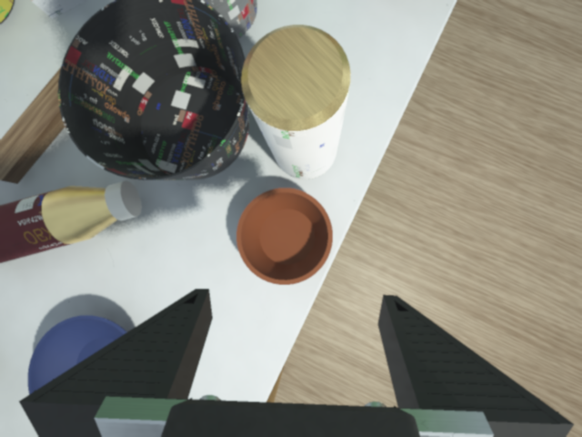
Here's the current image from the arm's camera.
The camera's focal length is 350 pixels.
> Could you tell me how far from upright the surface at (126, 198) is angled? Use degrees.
Roughly 1°
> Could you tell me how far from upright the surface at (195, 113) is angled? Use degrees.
Roughly 90°
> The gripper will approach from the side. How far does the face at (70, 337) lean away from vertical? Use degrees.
Roughly 46°
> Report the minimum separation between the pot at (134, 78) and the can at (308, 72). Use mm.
Roughly 10 millimetres
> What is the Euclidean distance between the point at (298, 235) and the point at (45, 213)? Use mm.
Roughly 196 millimetres
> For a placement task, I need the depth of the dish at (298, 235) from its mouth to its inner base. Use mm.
Roughly 26 millimetres
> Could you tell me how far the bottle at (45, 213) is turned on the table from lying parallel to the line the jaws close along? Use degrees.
Roughly 16°
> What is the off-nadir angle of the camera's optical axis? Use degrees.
Roughly 6°
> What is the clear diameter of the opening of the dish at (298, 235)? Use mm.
Roughly 67 millimetres
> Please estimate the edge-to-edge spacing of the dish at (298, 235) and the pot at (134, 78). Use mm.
Roughly 36 millimetres
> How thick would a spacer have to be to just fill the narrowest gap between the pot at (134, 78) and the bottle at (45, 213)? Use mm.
Roughly 17 millimetres
